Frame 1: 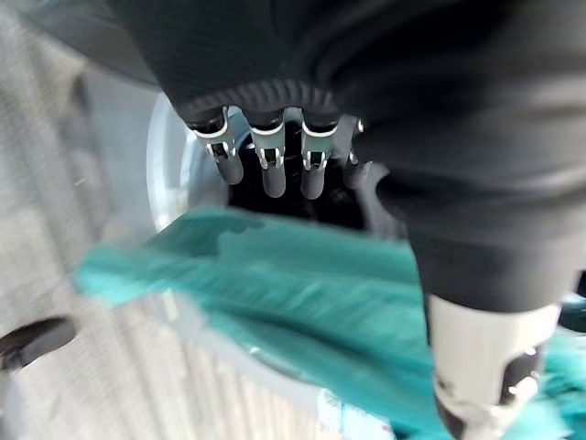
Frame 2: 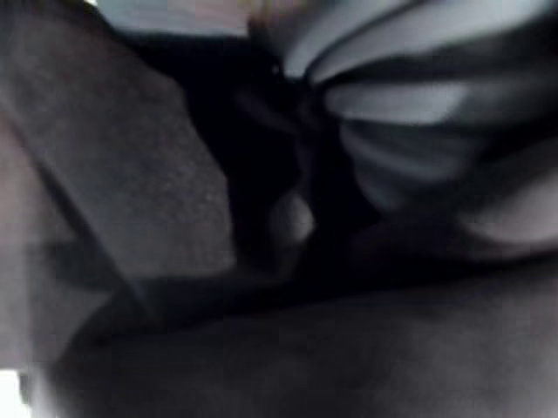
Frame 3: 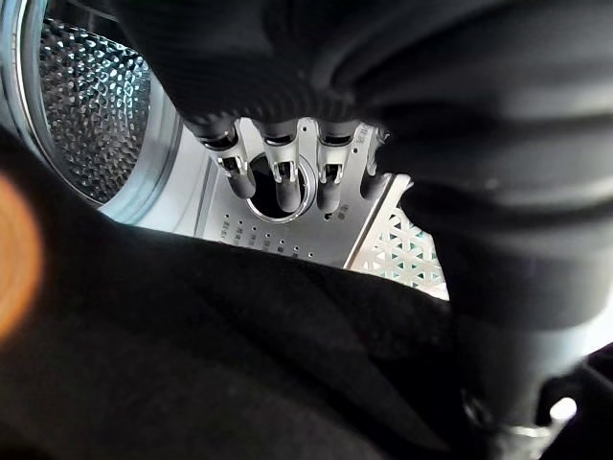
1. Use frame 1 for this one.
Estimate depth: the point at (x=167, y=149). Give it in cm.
around 40.9 cm
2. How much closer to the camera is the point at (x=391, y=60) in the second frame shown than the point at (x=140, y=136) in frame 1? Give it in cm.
37.1 cm
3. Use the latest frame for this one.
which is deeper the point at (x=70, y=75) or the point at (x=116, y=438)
the point at (x=70, y=75)
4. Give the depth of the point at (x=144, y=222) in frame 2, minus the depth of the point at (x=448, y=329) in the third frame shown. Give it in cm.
-4.1 cm
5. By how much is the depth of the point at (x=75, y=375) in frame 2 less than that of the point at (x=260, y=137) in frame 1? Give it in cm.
10.0 cm
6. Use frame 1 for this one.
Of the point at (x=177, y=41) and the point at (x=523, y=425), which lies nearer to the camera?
the point at (x=177, y=41)
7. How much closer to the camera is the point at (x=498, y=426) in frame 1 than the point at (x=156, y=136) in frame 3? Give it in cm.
24.1 cm
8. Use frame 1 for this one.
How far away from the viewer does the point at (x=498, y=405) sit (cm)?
around 7.2 cm
